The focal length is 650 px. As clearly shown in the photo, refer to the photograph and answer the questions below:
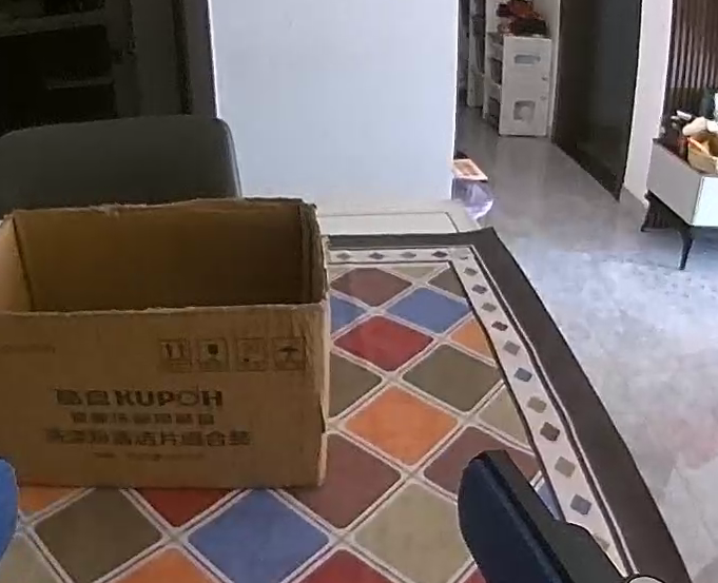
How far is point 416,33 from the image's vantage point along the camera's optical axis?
4.845 feet

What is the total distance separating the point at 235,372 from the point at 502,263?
43.4 cm

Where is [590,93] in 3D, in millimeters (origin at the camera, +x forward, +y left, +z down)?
(3336, -1317, -1065)

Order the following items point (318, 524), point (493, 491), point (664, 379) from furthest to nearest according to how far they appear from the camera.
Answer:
point (664, 379)
point (318, 524)
point (493, 491)

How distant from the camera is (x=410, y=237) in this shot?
0.774 metres

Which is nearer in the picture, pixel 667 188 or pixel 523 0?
pixel 667 188

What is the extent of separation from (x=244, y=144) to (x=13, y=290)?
1173 mm

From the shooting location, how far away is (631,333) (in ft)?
6.358

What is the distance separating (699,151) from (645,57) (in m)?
0.605

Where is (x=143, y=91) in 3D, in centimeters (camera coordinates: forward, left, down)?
(166.0, 57.9, -55.4)

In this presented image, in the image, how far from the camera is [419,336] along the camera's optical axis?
589mm

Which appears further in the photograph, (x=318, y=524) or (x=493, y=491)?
(x=318, y=524)

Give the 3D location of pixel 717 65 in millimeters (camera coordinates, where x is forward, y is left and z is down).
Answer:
(2279, -1518, -889)

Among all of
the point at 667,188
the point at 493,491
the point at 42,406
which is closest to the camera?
the point at 493,491

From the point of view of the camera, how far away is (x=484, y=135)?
3669 millimetres

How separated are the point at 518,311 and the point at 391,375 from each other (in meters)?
0.166

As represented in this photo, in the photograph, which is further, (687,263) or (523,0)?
(523,0)

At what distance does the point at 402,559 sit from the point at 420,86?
1.347 metres

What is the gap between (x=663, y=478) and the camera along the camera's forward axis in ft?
4.660

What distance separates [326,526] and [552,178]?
2.958 m

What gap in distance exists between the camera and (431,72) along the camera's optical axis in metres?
1.530

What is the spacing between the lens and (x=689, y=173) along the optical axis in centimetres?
215.6

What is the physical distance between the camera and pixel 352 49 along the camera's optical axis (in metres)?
1.477
